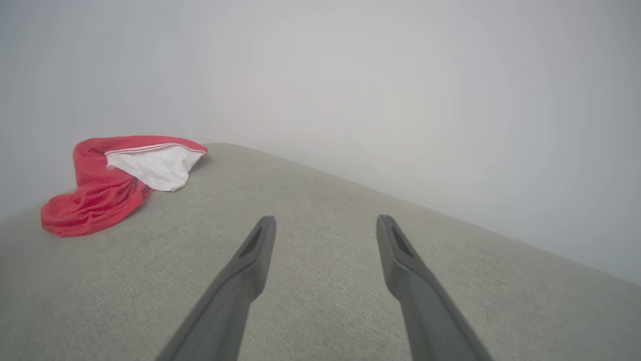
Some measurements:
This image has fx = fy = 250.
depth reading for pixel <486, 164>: 46.3 cm
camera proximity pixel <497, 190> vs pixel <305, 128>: pixel <497, 190>
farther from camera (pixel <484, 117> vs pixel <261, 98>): pixel <261, 98>
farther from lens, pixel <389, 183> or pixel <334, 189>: pixel <389, 183>
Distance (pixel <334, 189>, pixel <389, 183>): 20.7 cm
